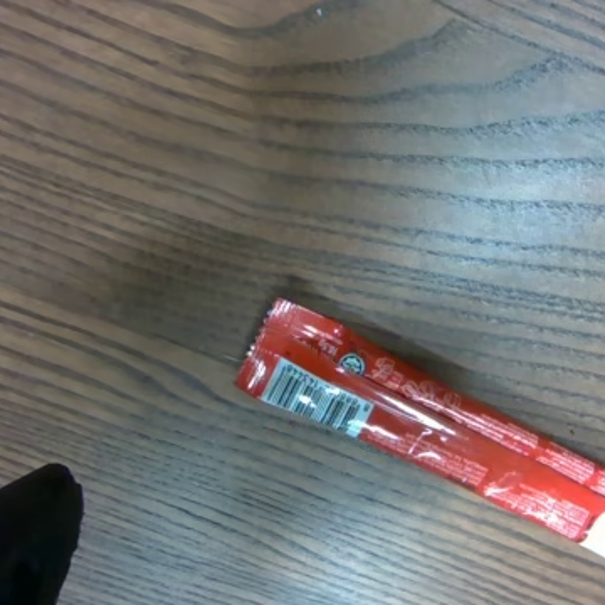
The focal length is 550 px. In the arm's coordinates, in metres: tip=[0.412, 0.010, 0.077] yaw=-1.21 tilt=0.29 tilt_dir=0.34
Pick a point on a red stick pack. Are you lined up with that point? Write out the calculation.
Red stick pack: at (301, 375)
Spot straight below the gripper: (357, 374)
Offset right in the image ≈ -0.017 m
Offset up in the image ≈ -0.001 m
Image right, in the arm's axes = (cos(yaw), sin(yaw)) = (cos(-1.21), sin(-1.21)) = (0.353, -0.936)
Image up, in the arm's axes = (-sin(yaw), cos(yaw)) = (0.936, 0.353)
Move = offset right × image right + offset up × image up = -0.017 × (0.353, -0.936) + (-0.001) × (0.936, 0.353) = (-0.007, 0.016) m
New position = tip + move = (0.412, 0.010) + (-0.007, 0.016) = (0.405, 0.026) m
Length of the move = √((-0.007)² + 0.016²) = 0.017 m
Lined up (within 0.02 m)? 0.017 < 0.02, so yes
